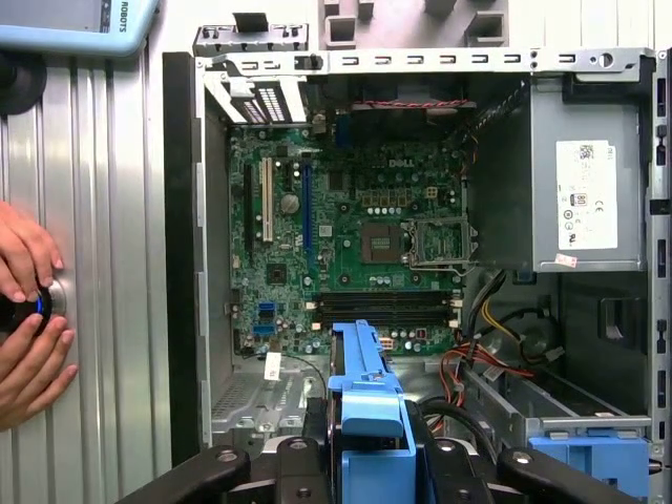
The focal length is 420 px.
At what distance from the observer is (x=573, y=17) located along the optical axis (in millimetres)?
453

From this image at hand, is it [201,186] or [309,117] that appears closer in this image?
[201,186]

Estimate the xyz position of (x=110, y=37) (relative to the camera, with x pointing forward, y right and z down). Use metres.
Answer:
(0.419, -0.230, -0.225)

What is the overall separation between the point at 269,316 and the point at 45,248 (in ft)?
0.83

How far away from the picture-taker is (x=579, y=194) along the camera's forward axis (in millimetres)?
296

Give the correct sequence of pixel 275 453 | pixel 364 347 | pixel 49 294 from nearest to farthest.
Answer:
pixel 275 453 < pixel 364 347 < pixel 49 294

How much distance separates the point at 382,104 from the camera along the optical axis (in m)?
0.29

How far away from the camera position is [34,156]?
45.5cm

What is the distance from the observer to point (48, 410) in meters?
0.46

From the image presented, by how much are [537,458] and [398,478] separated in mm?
36

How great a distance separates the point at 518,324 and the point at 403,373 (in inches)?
5.31

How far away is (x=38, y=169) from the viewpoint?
45.5cm

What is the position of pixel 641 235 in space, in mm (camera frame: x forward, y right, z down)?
(295, 219, -16)

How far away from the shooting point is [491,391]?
1.166 ft

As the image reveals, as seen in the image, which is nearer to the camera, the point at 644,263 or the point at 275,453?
the point at 275,453

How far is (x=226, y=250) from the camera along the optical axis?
43.0cm

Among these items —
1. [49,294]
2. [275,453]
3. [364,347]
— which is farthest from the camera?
[49,294]

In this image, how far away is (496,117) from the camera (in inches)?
14.15

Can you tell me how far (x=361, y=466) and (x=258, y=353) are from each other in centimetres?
34.2

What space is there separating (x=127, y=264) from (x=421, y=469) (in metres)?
0.43

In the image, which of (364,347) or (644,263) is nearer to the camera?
(364,347)

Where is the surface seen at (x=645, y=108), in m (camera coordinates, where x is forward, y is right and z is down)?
(0.289, 0.218, -0.105)

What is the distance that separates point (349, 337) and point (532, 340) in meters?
0.31
